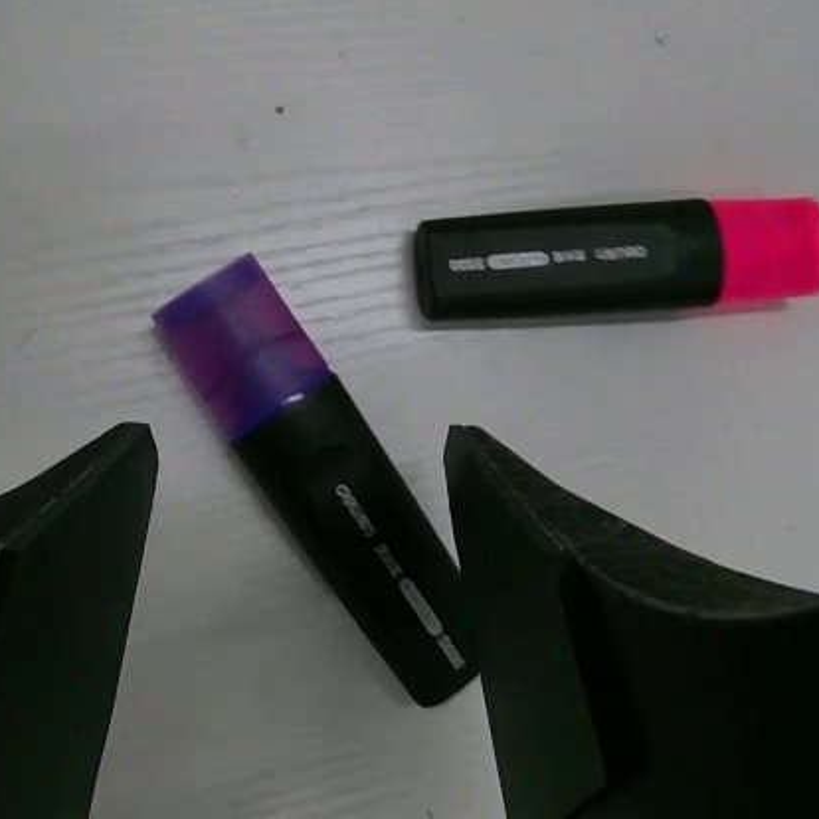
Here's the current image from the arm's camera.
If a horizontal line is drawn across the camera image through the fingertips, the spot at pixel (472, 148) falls above it.
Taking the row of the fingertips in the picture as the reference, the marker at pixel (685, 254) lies above it.
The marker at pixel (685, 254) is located 10.5 cm from the end effector's fingertips.
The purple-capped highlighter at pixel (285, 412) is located 1.4 cm from the end effector's fingertips.
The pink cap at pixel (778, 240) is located 13.0 cm from the end effector's fingertips.
